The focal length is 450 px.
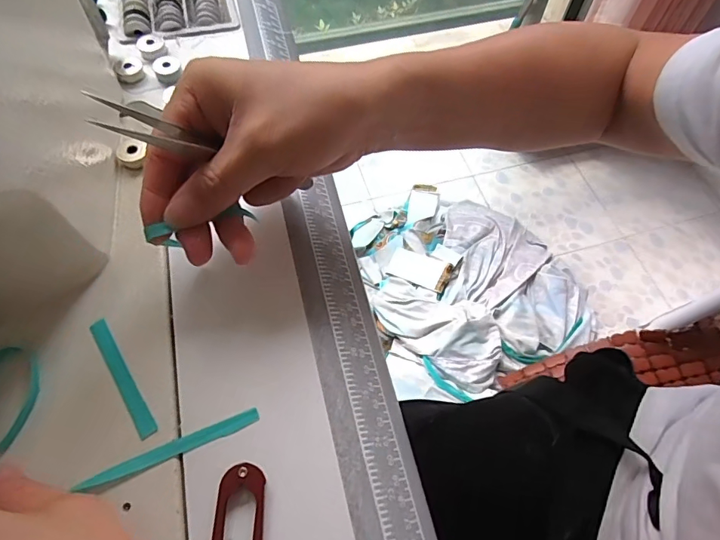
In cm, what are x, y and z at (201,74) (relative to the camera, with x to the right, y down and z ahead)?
(-7.5, -9.2, 21.3)

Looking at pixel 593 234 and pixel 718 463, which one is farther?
pixel 593 234

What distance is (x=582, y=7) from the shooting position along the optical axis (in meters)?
1.44

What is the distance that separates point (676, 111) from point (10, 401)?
408mm

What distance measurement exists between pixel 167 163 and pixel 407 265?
0.83m

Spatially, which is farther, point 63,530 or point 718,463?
point 718,463

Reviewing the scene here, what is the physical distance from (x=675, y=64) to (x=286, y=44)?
0.954 feet

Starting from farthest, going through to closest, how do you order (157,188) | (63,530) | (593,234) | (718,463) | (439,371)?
(593,234)
(439,371)
(718,463)
(157,188)
(63,530)

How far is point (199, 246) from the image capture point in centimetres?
23.6

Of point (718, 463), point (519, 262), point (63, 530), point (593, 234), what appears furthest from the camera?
point (593, 234)

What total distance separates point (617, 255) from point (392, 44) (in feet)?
2.77

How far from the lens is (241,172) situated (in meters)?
0.22

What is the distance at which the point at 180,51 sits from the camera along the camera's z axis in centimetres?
36.4

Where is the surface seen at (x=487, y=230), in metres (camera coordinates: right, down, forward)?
(0.310, -0.097, 1.102)

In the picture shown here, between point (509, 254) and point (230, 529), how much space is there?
96.3cm

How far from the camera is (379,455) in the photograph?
23.4 centimetres

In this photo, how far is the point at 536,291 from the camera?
103.1cm

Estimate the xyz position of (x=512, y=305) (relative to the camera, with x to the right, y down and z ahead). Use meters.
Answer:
(0.331, 0.078, 0.980)

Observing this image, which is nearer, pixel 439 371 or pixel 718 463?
pixel 718 463

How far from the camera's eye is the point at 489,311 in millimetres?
950

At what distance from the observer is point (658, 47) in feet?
1.00

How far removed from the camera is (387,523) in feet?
0.71

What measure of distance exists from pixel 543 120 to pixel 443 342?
656 millimetres
